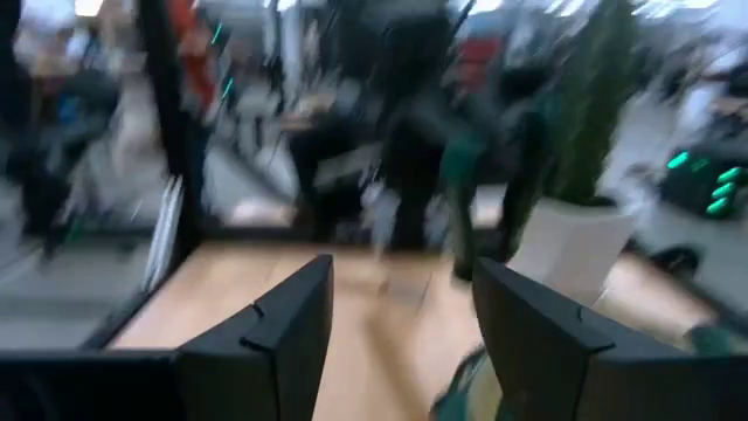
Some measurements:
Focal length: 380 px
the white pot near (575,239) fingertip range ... 37 centimetres.
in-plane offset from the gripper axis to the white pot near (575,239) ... Right by 21 centimetres / down by 12 centimetres.
